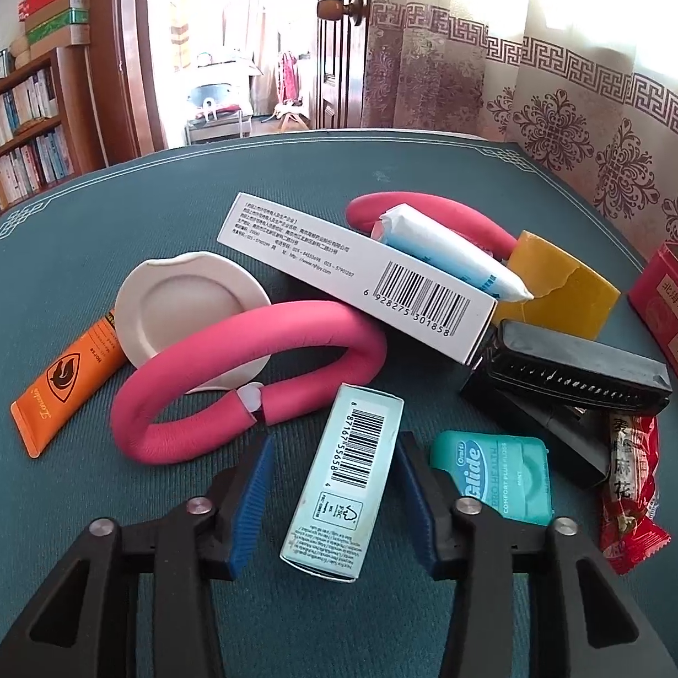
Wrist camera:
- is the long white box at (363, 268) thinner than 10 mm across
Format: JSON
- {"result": false}
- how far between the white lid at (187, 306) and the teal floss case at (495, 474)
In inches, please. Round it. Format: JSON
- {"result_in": 5}
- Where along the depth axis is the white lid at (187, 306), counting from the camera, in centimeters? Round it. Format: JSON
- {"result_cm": 12}
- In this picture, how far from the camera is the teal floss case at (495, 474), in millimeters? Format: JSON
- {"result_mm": 106}
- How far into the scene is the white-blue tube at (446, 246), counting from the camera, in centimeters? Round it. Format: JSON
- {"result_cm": 11}
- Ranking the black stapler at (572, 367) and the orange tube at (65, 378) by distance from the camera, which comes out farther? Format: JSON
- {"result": "orange tube"}
